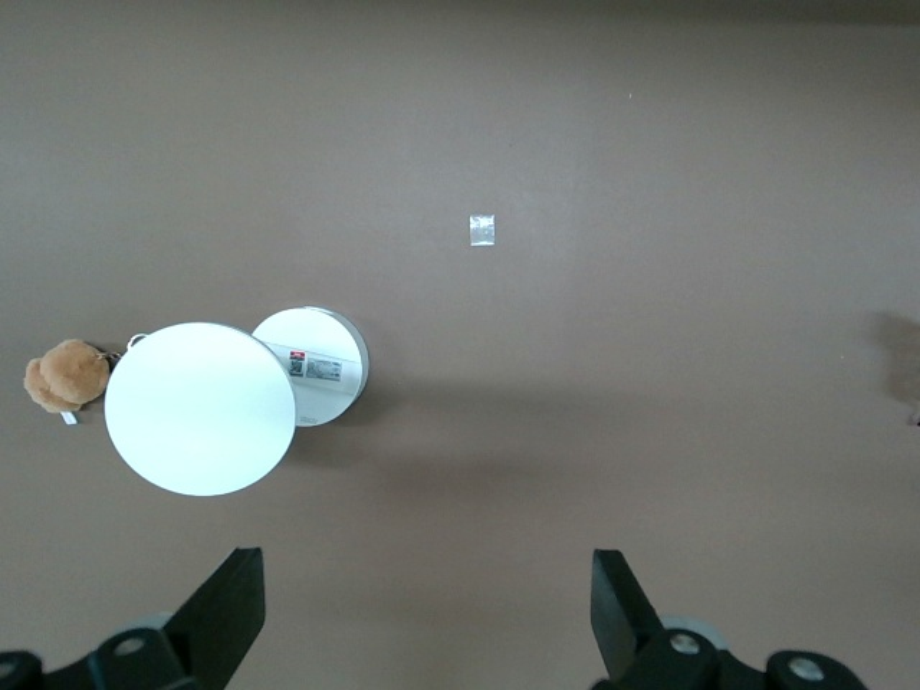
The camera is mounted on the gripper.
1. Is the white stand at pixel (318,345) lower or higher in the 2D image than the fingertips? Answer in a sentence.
The white stand at pixel (318,345) is higher in the 2D image.
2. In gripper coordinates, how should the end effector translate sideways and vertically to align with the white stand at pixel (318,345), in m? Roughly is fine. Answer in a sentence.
To line the gripper up with the white stand at pixel (318,345) in its own frame, it should move 0.13 metres to the left and 0.03 metres up.
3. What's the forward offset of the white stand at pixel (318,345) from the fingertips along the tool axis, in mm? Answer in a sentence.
The approach depth from the fingertips to the white stand at pixel (318,345) is about 382 millimetres.
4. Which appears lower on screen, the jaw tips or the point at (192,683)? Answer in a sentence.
In the picture, the point at (192,683) appears lower than the jaw tips.
